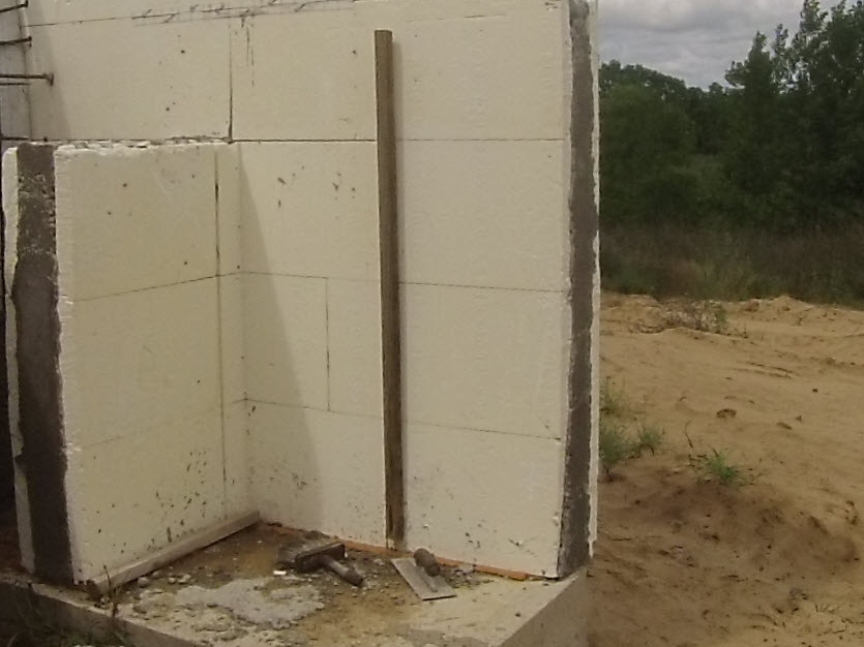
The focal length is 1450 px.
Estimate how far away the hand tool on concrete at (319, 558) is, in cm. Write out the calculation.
Edge pixels: (277, 559), (365, 578)
Physical size ≈ 31.7 cm
Apparent size = √((365 − 277)² + (578 − 559)²) = 90 px
Distance from the camera = focal length × physical size / apparent size = 1450 × 31.7 / 90 = 510.7 cm
